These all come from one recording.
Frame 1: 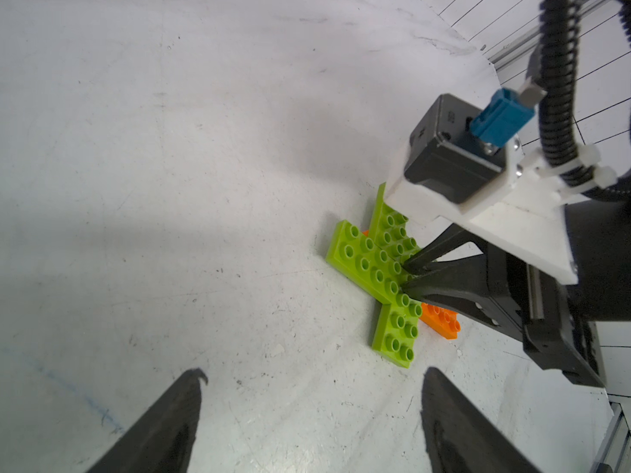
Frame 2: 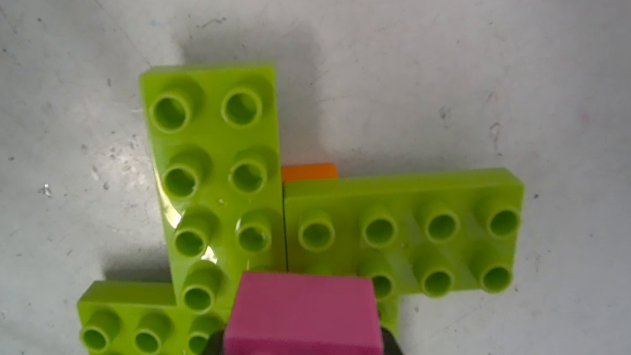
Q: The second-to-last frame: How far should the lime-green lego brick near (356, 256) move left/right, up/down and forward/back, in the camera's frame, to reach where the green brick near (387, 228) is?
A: Right 3.2 cm, up 1.8 cm, forward 3.2 cm
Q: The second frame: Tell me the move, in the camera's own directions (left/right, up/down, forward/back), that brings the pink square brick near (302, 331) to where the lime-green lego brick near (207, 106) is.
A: Left 2.2 cm, up 4.3 cm, forward 1.3 cm
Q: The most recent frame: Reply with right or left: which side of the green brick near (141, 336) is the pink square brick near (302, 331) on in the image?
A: Right
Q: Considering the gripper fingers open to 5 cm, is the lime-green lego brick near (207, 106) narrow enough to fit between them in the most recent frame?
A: Yes
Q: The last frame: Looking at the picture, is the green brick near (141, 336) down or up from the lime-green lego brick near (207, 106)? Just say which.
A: Down
